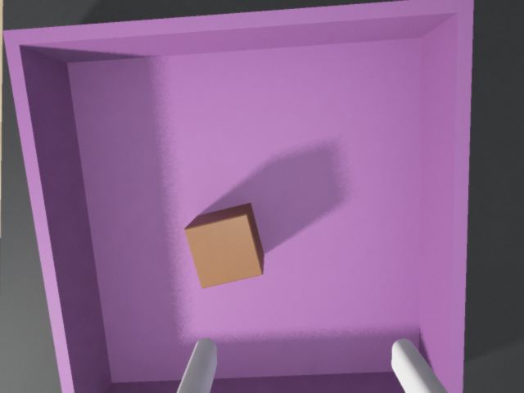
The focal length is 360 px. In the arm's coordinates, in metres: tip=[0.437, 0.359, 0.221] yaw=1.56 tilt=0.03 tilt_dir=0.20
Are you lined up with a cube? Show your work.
Cube: at (225, 246)
Spot straight below the gripper: (286, 245)
Offset right in the image ~ -0.038 m
Offset up in the image ~ 0.012 m
Image right, in the arm's axes = (cos(yaw), sin(yaw)) = (cos(1.56), sin(1.56)) = (0.011, 1.000)
Image up, in the arm's axes = (-sin(yaw), cos(yaw)) = (-1.000, 0.011)
Move = offset right * image right + offset up * image up = -0.038 * (0.011, 1.000) + 0.012 * (-1.000, 0.011) = (-0.012, -0.038) m
New position = tip + move = (0.437, 0.359) + (-0.012, -0.038) = (0.425, 0.321) m
Distance to move = sqrt((-0.012)**2 + (-0.038)**2) = 0.040 m
Lined up (within 0.02 m)? 0.040 >= 0.02, so no
